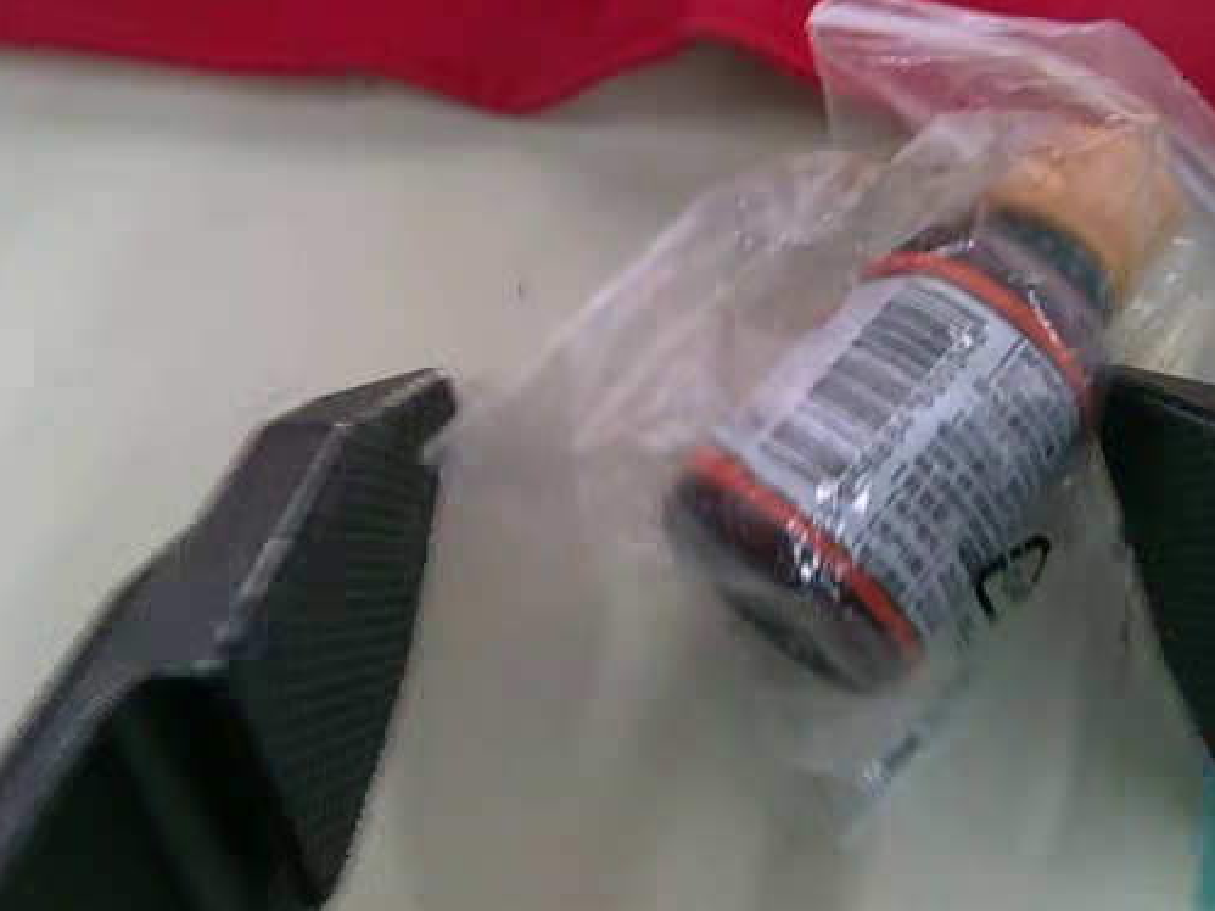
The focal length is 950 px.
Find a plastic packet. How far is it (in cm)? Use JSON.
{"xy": [829, 398], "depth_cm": 8.1}
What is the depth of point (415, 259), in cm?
11.9
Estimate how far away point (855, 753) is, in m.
0.095
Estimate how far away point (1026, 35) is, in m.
0.104
